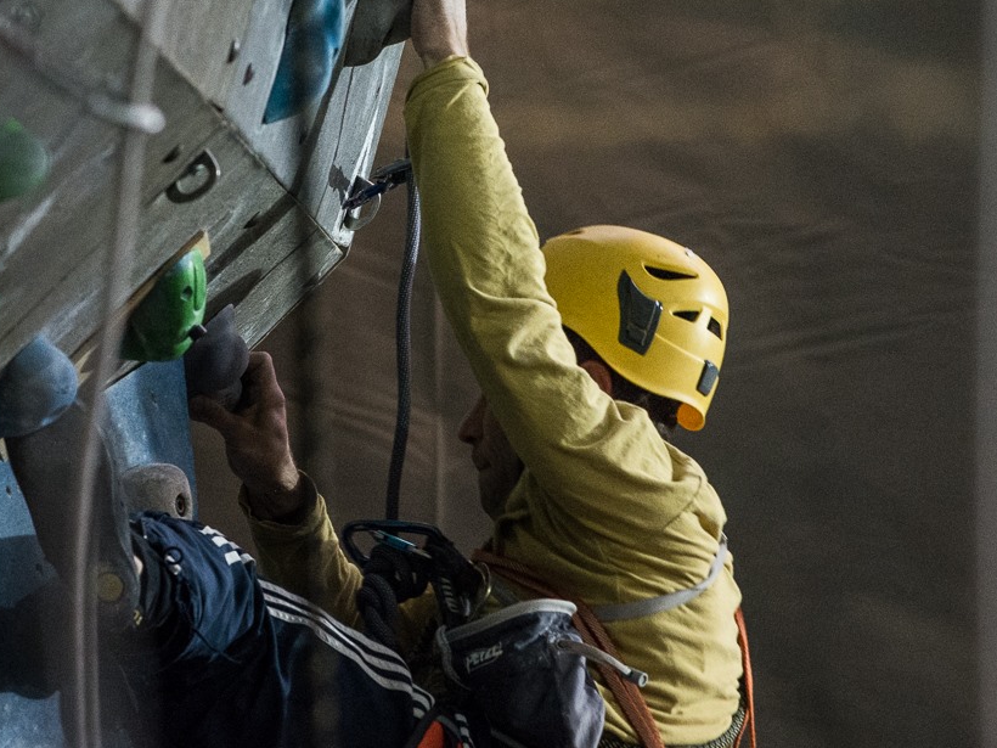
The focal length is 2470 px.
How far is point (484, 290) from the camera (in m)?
2.842
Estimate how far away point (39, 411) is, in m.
2.370
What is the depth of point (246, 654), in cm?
270.5
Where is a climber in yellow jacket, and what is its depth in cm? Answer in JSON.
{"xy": [548, 429], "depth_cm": 286.1}
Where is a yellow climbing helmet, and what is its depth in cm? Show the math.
Pixel: (643, 310)
Endpoints: (564, 234), (716, 383)
Size in pixels = sqrt((716 - 564)^2 + (383 - 234)^2) = 213 px
Real size ≈ 28.9 cm
Distance from the camera = focal length * real size / size in pixels = 2470 * 28.9 / 213 = 335.1 cm
